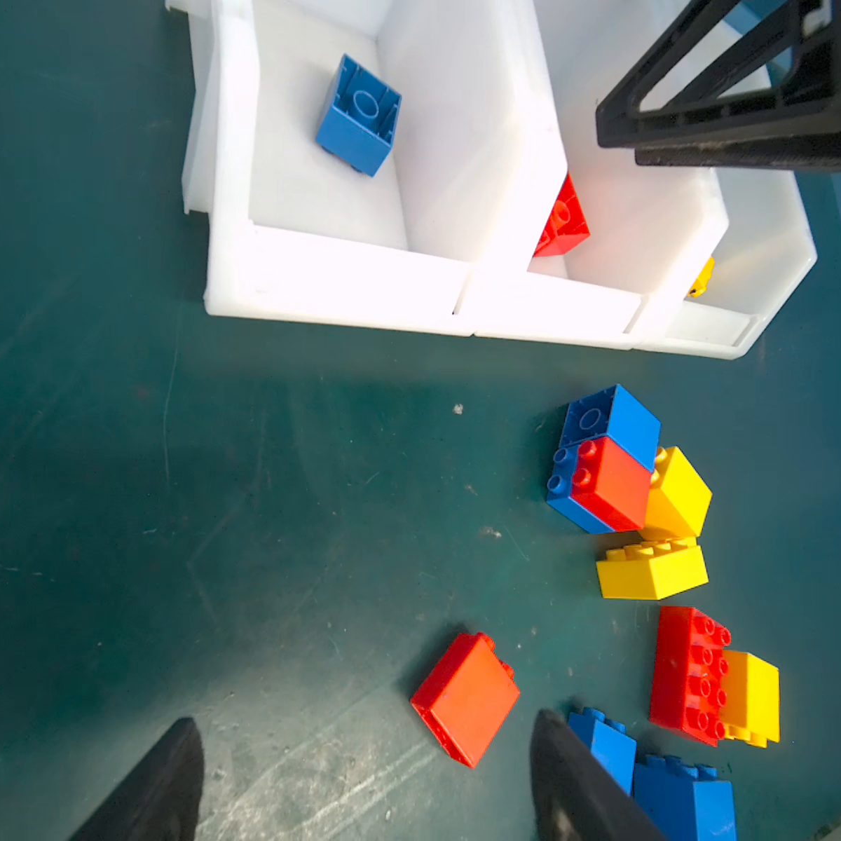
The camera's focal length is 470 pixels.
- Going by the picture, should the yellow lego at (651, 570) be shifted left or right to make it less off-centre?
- left
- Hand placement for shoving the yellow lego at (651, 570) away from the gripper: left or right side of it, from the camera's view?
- left
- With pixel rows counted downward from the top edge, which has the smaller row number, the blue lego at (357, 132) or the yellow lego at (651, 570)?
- the blue lego
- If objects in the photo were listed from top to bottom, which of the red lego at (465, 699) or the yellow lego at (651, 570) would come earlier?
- the yellow lego
